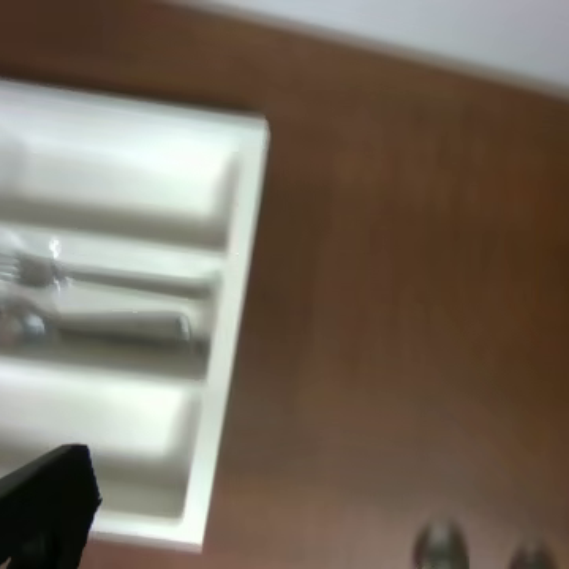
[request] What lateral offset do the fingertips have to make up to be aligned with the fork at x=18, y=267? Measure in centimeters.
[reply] 27.5 centimeters to the left.
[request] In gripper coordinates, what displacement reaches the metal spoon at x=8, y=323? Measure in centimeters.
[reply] 27.7 centimeters to the left / 13.8 centimeters down / 30.2 centimeters forward.
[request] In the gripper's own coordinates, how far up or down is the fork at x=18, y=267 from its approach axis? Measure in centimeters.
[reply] 9.9 centimeters down.
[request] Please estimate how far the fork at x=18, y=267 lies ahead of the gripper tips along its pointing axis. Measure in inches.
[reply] Around 13.0 inches.
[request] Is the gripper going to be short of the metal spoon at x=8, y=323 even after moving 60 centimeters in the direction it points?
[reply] No.
